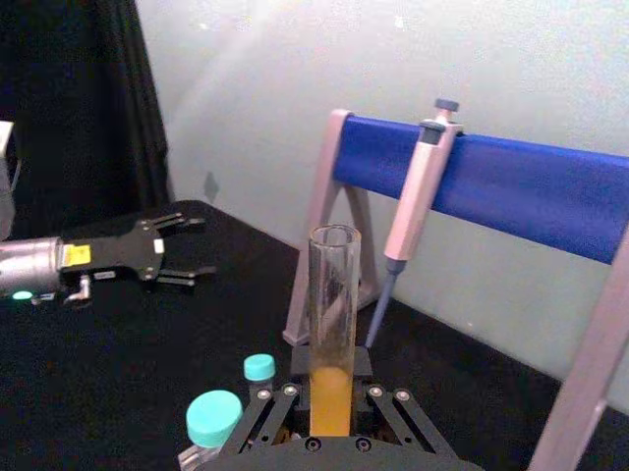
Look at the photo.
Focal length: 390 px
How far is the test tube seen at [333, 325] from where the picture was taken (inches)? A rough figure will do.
5 in

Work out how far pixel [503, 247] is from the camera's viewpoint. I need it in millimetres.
436 mm

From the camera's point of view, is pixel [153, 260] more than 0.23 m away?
Yes

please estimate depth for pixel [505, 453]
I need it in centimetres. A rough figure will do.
35 cm

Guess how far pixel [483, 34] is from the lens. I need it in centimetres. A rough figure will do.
38 cm

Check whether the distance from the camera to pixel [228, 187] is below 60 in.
Yes

